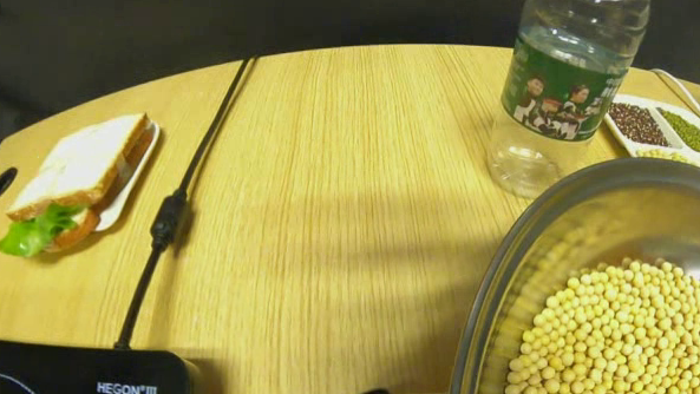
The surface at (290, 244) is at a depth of 22.0 cm.
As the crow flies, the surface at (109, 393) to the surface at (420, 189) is 22.7 cm.
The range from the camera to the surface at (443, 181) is 24.2 cm.
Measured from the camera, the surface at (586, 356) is 13.7 cm away.
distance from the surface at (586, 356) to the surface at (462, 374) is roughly 9.1 cm
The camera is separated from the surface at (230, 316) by 19.2 cm.
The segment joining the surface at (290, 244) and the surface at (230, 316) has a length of 6.0 cm.
